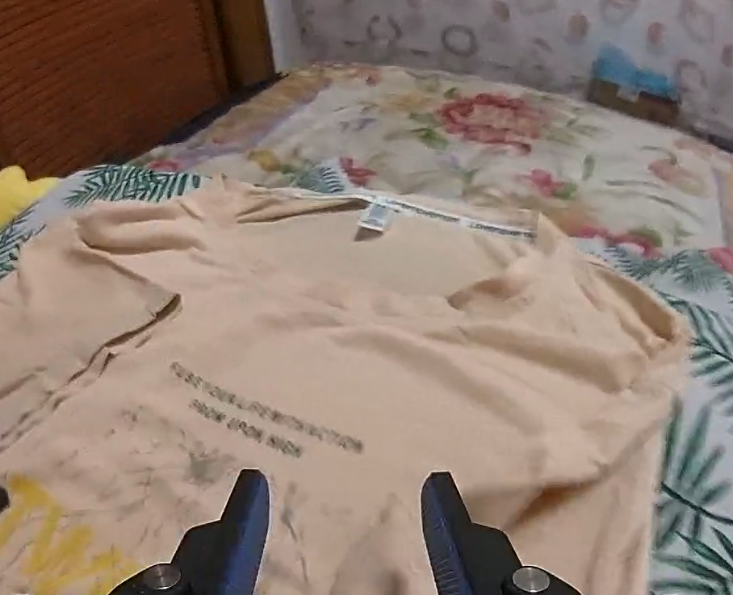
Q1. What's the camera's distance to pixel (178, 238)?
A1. 11.9 inches

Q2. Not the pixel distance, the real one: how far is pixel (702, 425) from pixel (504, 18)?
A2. 72.0 inches

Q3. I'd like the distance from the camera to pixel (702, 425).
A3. 7.5 inches

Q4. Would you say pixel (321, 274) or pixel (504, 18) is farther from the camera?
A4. pixel (504, 18)

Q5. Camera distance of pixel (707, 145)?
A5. 40.2 inches

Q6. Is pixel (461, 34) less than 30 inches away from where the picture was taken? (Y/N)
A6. N

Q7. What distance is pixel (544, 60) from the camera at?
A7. 64.7 inches

